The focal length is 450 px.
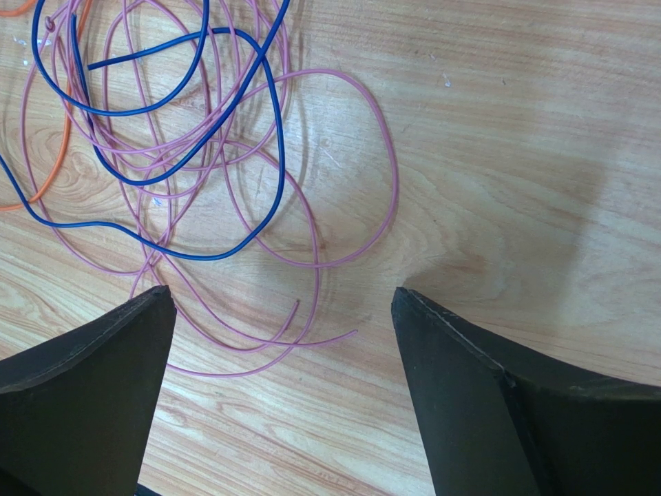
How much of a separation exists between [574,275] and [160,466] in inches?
8.14

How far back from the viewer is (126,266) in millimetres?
188

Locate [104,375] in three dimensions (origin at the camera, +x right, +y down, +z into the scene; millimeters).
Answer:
(-48, 27, 90)

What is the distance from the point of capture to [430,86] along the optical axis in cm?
13.3

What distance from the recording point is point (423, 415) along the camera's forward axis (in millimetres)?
127

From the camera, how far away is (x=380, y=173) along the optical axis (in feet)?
0.475

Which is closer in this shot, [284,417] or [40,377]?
[40,377]

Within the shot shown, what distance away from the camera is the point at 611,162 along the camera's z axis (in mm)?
126

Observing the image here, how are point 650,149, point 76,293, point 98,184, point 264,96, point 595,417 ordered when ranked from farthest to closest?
point 76,293 → point 98,184 → point 264,96 → point 650,149 → point 595,417

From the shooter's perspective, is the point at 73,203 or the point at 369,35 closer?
the point at 369,35

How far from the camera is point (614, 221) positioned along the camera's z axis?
130mm

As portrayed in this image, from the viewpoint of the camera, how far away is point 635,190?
0.127 metres

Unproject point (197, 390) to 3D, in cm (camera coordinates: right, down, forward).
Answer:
(-6.1, 6.5, 19.7)

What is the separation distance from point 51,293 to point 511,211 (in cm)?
20.8

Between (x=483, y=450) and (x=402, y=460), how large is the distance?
0.315 feet

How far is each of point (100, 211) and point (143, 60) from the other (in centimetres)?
6.7

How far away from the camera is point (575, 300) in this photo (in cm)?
13.9
